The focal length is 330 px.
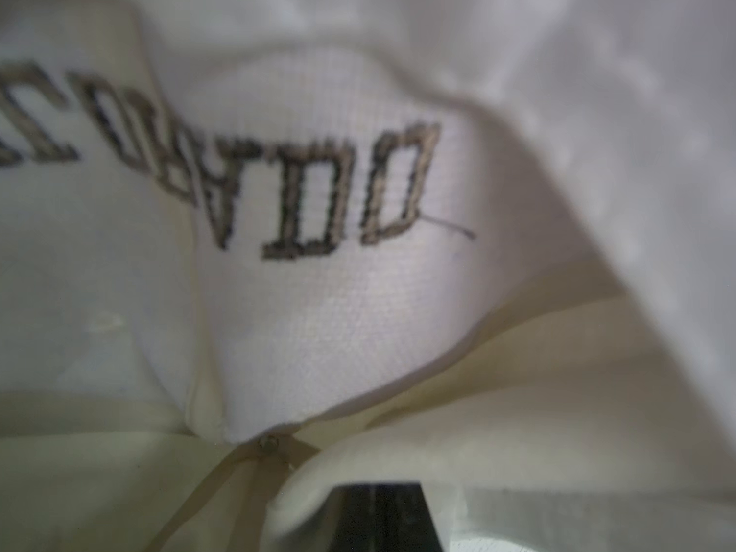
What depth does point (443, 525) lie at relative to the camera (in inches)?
8.61

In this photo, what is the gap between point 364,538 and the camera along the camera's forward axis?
6.3 centimetres

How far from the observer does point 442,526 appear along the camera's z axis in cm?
21.8

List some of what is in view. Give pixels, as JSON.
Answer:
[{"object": "lettering", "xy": [346, 193]}]

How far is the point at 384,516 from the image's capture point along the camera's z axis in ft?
0.235

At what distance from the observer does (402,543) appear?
0.061 m

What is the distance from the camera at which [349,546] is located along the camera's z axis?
0.202 feet

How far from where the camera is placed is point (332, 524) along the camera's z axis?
0.089m

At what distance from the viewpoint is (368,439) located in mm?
79
